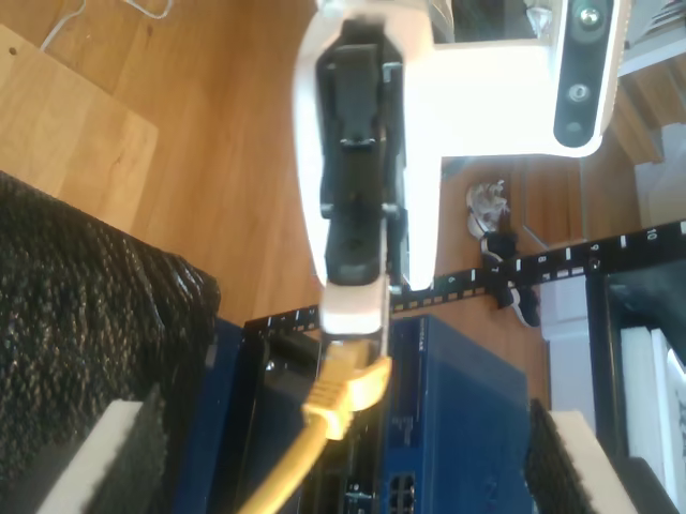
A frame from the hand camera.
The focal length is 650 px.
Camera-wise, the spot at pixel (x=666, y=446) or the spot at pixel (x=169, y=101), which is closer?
spot at pixel (x=666, y=446)
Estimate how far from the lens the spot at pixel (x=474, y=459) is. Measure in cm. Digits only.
62
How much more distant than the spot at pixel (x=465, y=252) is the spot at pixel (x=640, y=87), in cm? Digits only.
56
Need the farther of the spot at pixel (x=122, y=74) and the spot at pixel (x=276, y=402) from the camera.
spot at pixel (x=122, y=74)
